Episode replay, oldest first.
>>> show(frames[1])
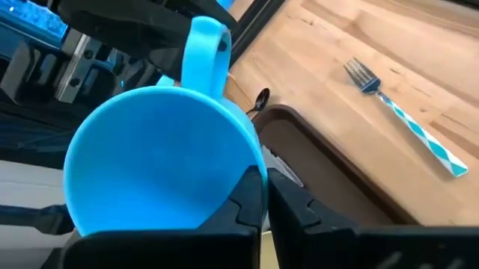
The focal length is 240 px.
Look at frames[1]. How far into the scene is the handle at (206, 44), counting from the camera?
10.7 cm, roughly.
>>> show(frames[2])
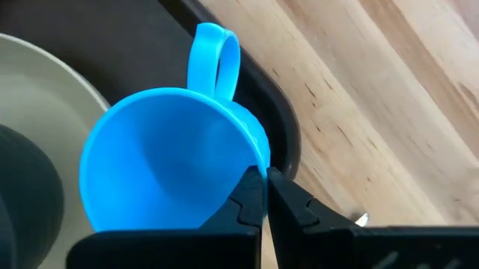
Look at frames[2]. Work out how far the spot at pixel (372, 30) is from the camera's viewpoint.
Roughly 17.4 cm from the viewpoint.
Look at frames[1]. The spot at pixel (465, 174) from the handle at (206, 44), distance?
Looks like 31.6 cm.
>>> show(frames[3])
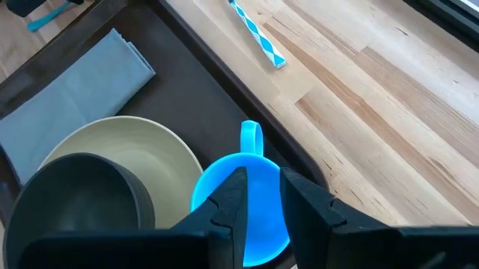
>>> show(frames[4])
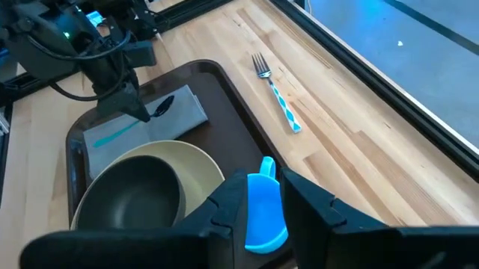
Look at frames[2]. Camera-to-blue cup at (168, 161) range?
It's roughly 13.8 cm from the lens.
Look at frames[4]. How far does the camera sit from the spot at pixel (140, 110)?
That's 43.9 cm.
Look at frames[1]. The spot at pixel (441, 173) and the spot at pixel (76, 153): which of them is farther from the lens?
The spot at pixel (441, 173) is further away.
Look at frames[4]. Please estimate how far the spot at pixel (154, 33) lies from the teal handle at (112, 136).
About 32.2 cm apart.
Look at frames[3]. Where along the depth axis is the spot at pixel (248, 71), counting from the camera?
Looks like 31.8 cm.
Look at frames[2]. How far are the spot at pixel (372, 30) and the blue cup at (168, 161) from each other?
They're about 16.7 cm apart.
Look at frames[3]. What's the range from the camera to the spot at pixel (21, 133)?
Looks like 36.3 cm.
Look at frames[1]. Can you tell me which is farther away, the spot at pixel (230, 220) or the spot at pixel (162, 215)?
The spot at pixel (162, 215) is further away.
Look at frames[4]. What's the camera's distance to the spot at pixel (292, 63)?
The spot at pixel (292, 63) sits about 51.8 cm away.
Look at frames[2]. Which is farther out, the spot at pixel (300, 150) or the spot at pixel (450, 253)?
My answer is the spot at pixel (300, 150).
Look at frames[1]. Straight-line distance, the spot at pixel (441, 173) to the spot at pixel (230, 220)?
Straight line: 31.8 cm.
